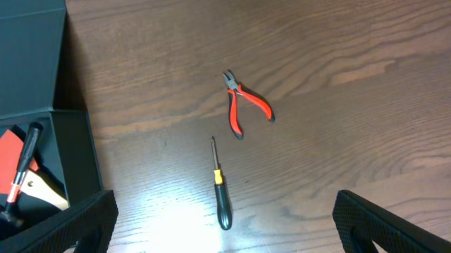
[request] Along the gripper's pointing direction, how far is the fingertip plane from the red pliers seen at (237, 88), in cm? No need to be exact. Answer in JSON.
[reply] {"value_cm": 28}
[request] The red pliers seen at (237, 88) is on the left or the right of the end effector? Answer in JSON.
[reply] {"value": "right"}
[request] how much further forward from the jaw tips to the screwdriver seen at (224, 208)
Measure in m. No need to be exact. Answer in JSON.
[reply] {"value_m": 0.21}
